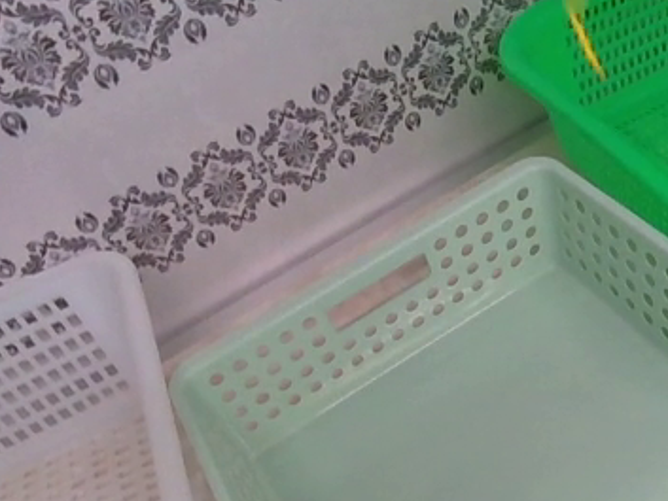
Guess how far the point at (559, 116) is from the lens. Approximately 0.445 metres.
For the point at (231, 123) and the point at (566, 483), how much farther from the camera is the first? Approximately 0.153 metres.
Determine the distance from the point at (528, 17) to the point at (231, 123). Approximately 0.217 metres.
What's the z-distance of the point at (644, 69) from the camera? Approximately 0.566 metres.
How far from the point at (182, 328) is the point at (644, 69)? Approximately 0.406 metres.
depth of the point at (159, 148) Approximately 0.510 metres.
